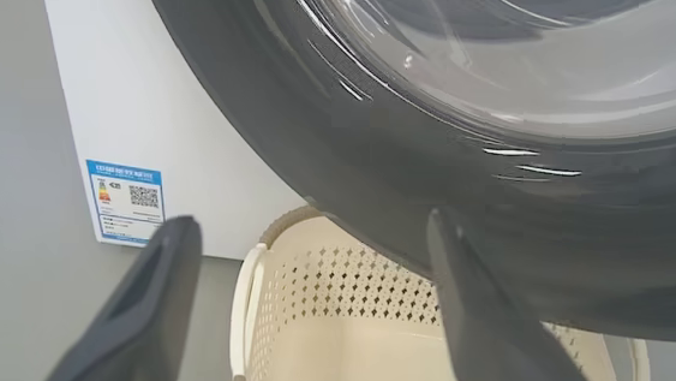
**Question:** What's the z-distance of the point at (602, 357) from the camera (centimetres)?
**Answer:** 46.5 cm or so.

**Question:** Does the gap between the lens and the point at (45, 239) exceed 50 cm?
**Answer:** Yes.

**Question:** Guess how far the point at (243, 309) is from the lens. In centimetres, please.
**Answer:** 40.2 cm.

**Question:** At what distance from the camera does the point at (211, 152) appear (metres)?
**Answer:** It's about 0.486 m away.

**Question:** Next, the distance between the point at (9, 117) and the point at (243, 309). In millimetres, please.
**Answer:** Close to 489 mm.

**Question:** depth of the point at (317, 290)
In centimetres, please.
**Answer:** About 55.6 cm.

